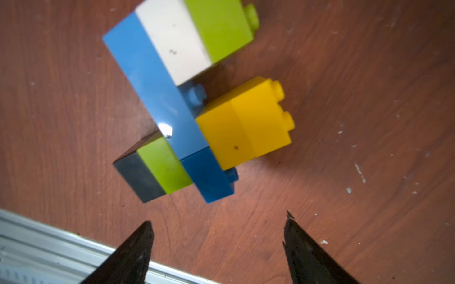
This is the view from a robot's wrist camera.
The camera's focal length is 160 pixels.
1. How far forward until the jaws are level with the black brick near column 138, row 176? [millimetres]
11
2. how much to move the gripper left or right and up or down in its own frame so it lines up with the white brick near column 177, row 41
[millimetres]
20 left, 93 up
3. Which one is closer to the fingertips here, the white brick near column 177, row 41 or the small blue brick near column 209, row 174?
small blue brick
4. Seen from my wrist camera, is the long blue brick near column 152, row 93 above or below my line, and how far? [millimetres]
73 up
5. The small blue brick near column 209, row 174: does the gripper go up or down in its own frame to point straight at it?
up
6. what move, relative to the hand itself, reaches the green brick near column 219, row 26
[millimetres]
2 left, 97 up, 14 forward
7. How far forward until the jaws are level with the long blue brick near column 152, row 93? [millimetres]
14
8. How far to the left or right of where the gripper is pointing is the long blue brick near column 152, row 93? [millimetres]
34 left
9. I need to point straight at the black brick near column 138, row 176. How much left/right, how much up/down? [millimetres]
50 left, 29 up
